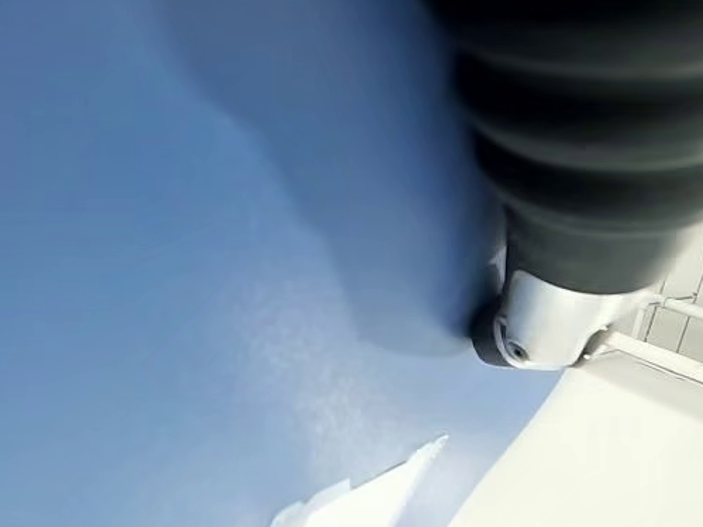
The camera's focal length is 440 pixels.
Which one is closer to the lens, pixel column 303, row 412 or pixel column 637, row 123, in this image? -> pixel column 637, row 123
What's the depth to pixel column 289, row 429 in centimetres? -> approximately 8.5 centimeters
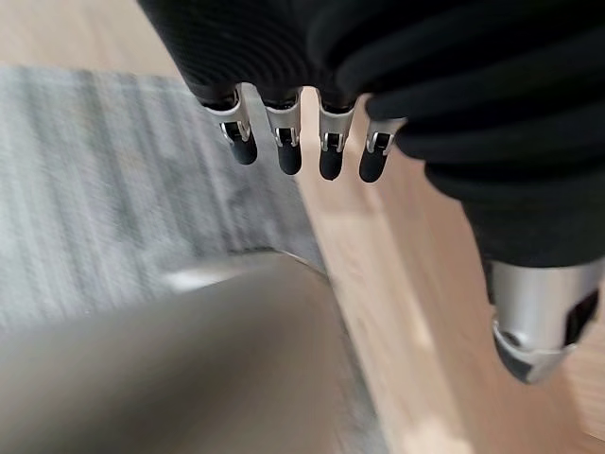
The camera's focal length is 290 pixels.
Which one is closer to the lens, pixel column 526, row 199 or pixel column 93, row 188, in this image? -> pixel column 526, row 199
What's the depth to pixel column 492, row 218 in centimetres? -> approximately 8.2 centimeters
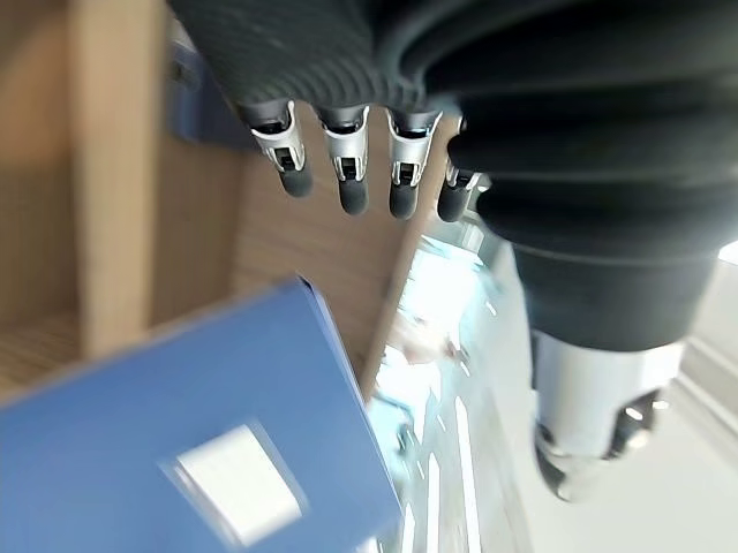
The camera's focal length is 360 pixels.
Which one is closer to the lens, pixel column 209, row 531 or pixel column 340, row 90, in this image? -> pixel column 340, row 90
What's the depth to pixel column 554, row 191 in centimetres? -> approximately 6.8 centimeters
